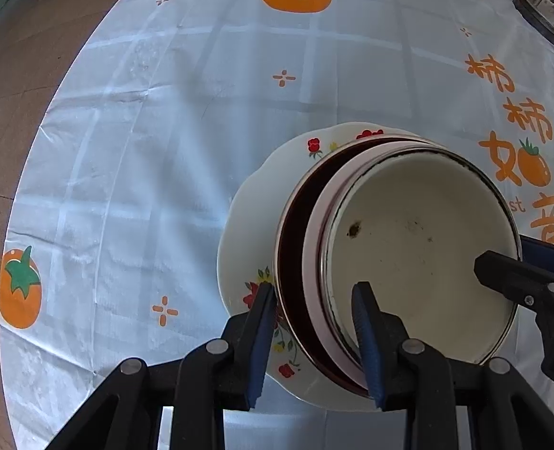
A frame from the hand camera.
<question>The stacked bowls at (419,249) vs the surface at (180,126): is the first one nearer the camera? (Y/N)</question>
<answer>Y</answer>
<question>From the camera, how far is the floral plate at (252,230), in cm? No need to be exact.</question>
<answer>17</answer>
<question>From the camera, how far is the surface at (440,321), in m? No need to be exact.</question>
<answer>0.14</answer>
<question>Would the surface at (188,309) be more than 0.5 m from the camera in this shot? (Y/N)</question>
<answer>N</answer>
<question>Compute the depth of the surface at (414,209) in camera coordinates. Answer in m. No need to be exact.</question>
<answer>0.15</answer>
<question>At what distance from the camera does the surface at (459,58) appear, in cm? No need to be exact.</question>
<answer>25</answer>
